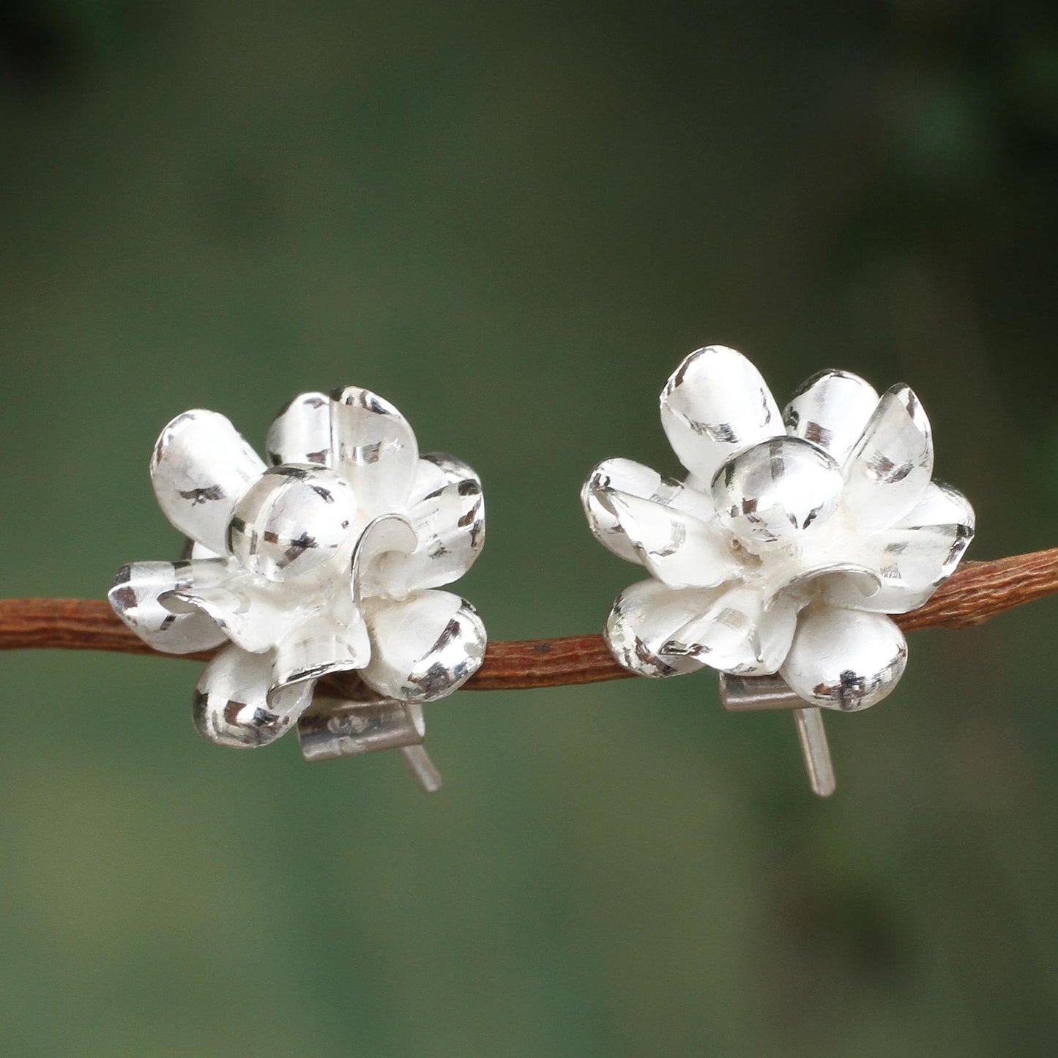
Q1. open gripper how much for the flower-shaped earring at pixel [779, 539] in inches? Use a full sentence.
A1. The flower-shaped earring at pixel [779, 539] has a width of 0.5 in.

Q2. Depth to the polished silver petal at pixel [912, 553], please. Give it in inches. Use a full sentence.
A2. The estimated depth of the polished silver petal at pixel [912, 553] from the camera is 2.8 in.

Q3. The flower-shaped earring at pixel [779, 539] is how far from the camera in inches? Use a full sentence.
A3. In this image, the depth of the flower-shaped earring at pixel [779, 539] is roughly 2.7 in.

